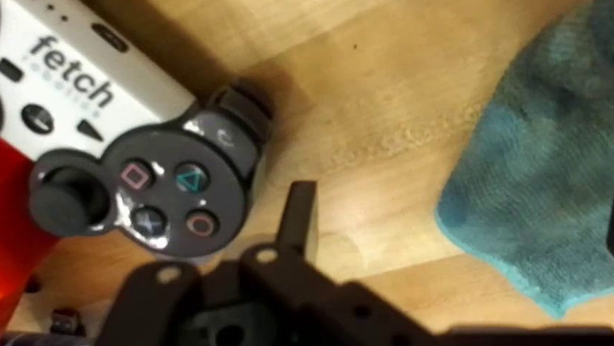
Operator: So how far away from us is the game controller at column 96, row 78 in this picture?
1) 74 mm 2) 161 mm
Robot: 2
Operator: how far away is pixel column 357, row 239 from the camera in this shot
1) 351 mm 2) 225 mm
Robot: 2
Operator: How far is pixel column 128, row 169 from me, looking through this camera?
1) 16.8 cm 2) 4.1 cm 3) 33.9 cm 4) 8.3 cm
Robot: 1
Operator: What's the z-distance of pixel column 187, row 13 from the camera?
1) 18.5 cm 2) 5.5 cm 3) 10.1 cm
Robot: 1
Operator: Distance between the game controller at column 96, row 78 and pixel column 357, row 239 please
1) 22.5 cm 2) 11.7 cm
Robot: 2
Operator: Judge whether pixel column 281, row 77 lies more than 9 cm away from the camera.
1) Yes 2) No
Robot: 1
